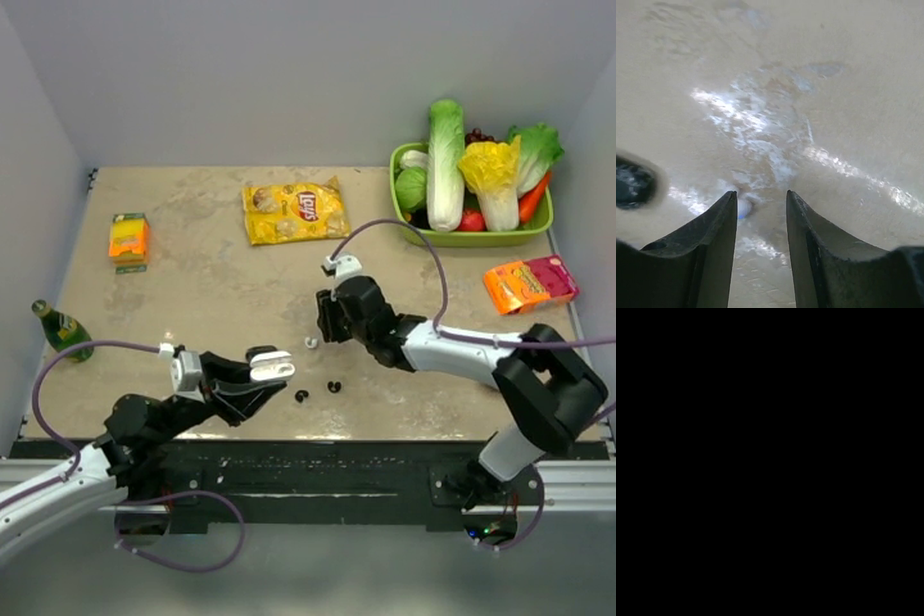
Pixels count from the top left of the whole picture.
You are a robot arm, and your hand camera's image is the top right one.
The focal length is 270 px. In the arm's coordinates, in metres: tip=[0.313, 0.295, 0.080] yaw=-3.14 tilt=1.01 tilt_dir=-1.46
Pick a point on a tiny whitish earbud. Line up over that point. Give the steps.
Tiny whitish earbud: pixel (744, 210)
Going straight down, the gripper lands at: (775, 197)
Offset right in the image: about -0.025 m
Offset up in the image: about -0.011 m
Image right, in the arm's axes = (cos(yaw), sin(yaw)) = (cos(-3.14), sin(-3.14)) = (-1.000, -0.002)
Image up, in the arm's axes = (-sin(yaw), cos(yaw)) = (0.002, -1.000)
Move = offset right * image right + offset up * image up = -0.025 * (-1.000, -0.002) + (-0.011) * (0.002, -1.000) = (0.025, 0.011) m
New position = tip + move = (0.313, 0.295) + (0.025, 0.011) = (0.338, 0.306) m
Distance to move = sqrt(0.025^2 + 0.011^2) = 0.027 m
Lined up before moving (within 0.02 m)? 0.027 >= 0.02, so no
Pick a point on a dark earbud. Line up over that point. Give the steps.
Dark earbud: pixel (616, 180)
Going straight down, the gripper lands at: (775, 197)
Offset right in the image: about -0.123 m
Offset up in the image: about 0.013 m
Image right, in the arm's axes = (cos(yaw), sin(yaw)) = (cos(-3.14), sin(-3.14)) = (-1.000, -0.002)
Image up, in the arm's axes = (-sin(yaw), cos(yaw)) = (0.002, -1.000)
Move = offset right * image right + offset up * image up = -0.123 * (-1.000, -0.002) + 0.013 * (0.002, -1.000) = (0.123, -0.013) m
New position = tip + move = (0.313, 0.295) + (0.123, -0.013) = (0.436, 0.282) m
Distance to move = sqrt(0.123^2 + (-0.013)^2) = 0.124 m
Lined up before moving (within 0.02 m)? 0.124 >= 0.02, so no
